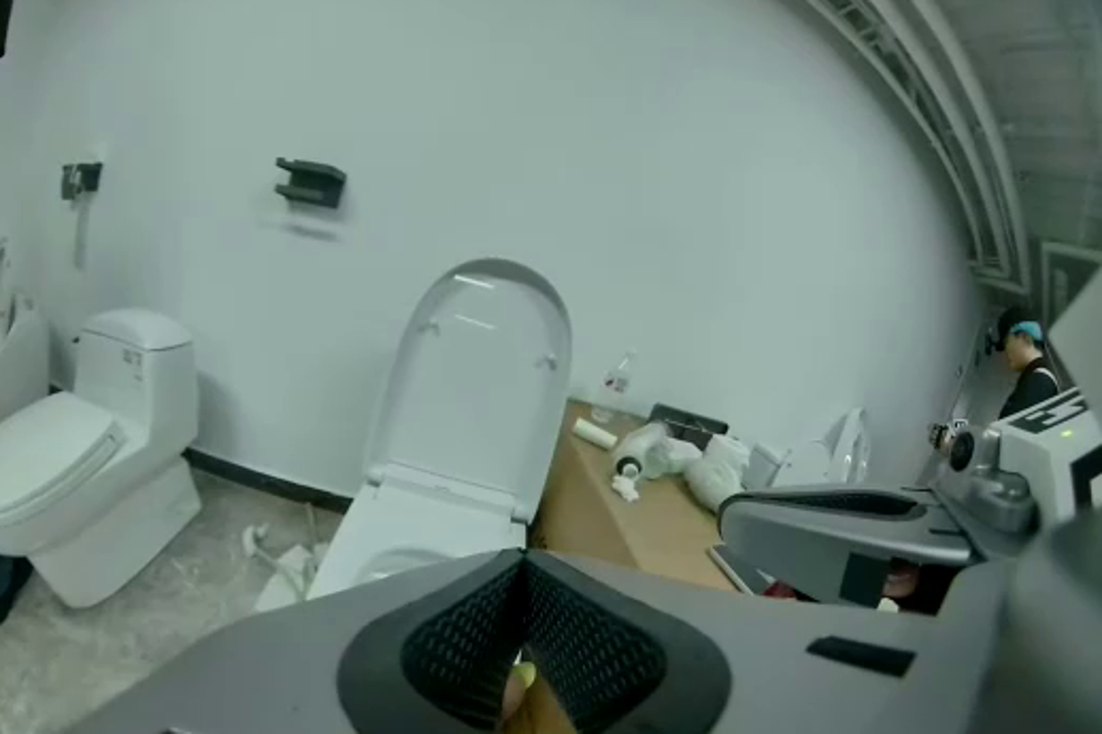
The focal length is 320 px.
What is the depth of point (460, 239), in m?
0.799
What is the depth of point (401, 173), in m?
0.720
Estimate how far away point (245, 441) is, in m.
0.919
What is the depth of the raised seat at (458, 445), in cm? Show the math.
Actual size: about 38.9 cm
Endpoints: (375, 415), (545, 476)
Apparent size = sqrt((545 - 375)^2 + (476 - 415)^2) = 181 px
Distance from the camera = focal length * actual size / apparent size = 320 * 38.9 / 181 = 68.8 cm
